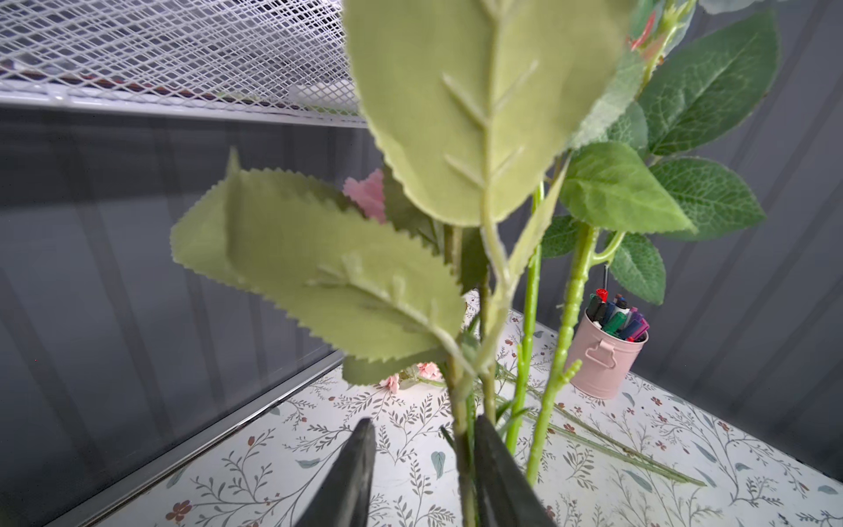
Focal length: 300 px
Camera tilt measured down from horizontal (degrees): 27
